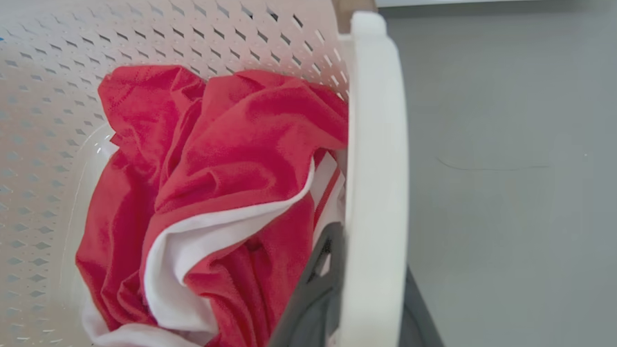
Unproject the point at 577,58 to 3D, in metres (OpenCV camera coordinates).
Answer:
(0.201, -0.087, 0.237)

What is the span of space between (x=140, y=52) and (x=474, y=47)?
0.235 m

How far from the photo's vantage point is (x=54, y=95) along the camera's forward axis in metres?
0.249

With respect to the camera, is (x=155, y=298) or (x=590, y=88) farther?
(x=590, y=88)

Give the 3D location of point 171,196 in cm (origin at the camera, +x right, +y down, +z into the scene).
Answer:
(-6.2, 1.1, 16.2)

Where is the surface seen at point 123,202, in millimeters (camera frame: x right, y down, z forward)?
(-105, 17, 207)

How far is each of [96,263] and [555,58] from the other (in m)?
0.337

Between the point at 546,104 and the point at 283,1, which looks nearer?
the point at 283,1

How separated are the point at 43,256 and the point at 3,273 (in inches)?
0.97

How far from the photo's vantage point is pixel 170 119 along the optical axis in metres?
0.215

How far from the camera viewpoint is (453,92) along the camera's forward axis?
25.4 centimetres

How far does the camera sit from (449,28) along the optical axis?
0.883 feet

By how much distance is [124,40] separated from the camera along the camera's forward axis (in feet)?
0.697

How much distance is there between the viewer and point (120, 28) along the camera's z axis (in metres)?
0.206

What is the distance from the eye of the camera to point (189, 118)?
0.658 ft

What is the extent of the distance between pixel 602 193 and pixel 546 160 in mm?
42

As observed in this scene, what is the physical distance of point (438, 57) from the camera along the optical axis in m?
0.262

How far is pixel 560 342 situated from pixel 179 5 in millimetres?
295

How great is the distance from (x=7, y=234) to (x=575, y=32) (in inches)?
17.03

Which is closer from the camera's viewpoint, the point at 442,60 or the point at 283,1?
the point at 283,1

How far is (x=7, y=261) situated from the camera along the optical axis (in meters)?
0.239
